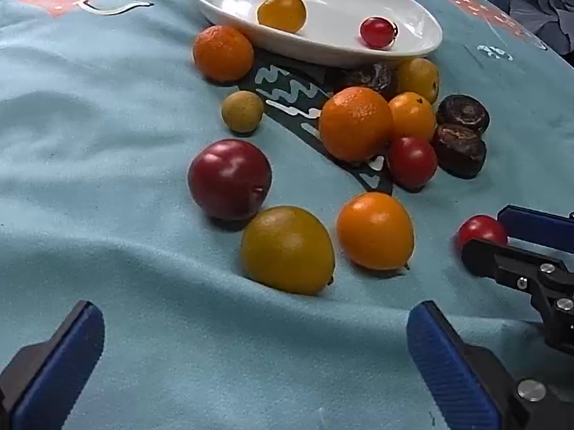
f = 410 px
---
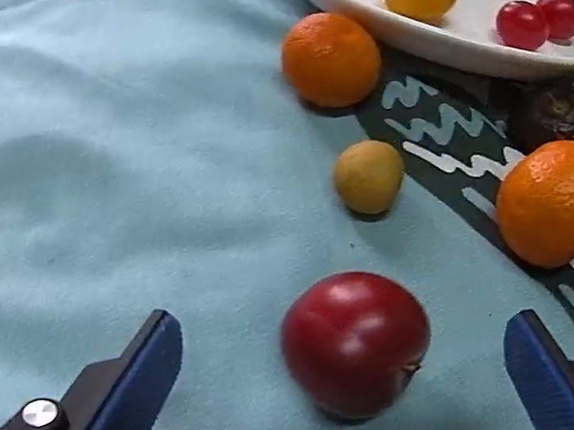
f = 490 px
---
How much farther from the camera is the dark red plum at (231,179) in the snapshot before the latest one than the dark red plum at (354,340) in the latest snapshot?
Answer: 7.3cm.
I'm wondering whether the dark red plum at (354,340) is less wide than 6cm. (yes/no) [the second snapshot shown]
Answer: Yes.
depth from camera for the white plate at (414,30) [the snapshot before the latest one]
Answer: 38.7cm.
